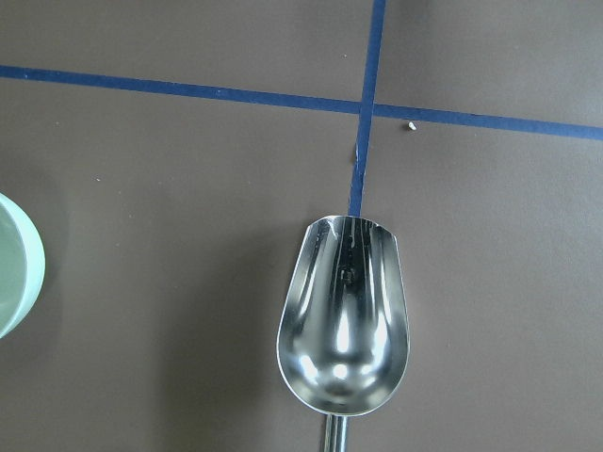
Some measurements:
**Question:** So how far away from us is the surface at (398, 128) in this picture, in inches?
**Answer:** Looks like 14.1 in.

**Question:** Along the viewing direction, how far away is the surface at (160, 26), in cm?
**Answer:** Roughly 36.3 cm.

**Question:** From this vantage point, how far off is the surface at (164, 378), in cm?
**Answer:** The camera is 36.2 cm from the surface at (164, 378).

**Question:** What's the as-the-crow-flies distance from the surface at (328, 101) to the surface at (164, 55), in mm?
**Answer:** Roughly 142 mm.

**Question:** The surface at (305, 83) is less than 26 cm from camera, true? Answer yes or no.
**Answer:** No.

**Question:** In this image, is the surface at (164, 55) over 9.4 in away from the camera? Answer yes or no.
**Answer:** Yes.

